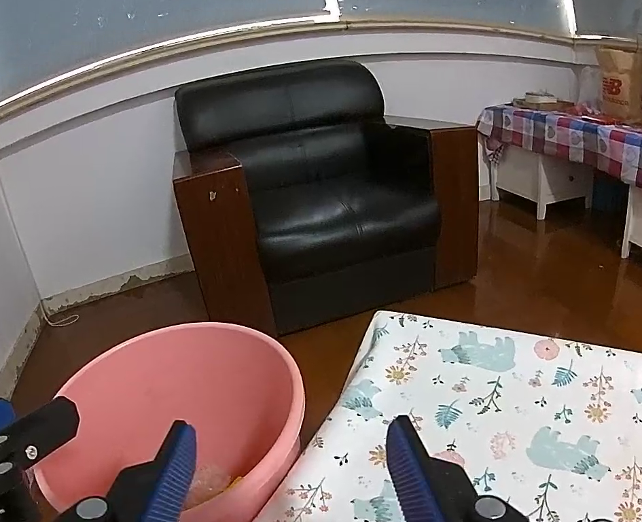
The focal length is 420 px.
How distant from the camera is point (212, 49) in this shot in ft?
4.92

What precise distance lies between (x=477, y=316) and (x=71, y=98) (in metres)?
1.70

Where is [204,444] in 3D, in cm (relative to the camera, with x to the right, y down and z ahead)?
(-12.6, 19.8, 41.1)

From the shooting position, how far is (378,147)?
1.47 metres

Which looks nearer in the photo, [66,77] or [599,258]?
[66,77]

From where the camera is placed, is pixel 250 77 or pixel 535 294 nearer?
pixel 535 294

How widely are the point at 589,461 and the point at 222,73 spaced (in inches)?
67.08

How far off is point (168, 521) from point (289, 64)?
5.811 ft

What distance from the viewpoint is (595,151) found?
142.1 cm

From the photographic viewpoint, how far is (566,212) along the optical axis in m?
1.98

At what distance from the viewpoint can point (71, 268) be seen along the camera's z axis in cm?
166.2

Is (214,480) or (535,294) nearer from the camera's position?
(214,480)

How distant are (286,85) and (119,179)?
2.577 ft

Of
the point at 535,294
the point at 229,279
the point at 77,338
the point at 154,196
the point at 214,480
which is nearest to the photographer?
the point at 214,480

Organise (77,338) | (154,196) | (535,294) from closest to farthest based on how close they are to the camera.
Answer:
(535,294), (77,338), (154,196)

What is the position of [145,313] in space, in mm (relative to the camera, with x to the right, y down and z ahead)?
(-691, 196, 1545)

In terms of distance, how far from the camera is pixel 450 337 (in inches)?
14.13

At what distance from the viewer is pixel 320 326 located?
1.28 metres

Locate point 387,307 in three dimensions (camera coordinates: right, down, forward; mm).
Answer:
(213, 145, 1319)

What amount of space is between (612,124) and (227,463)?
1.86 meters

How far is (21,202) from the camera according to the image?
4.812ft

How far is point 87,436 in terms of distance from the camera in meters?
0.31

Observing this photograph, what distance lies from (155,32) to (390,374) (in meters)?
1.66
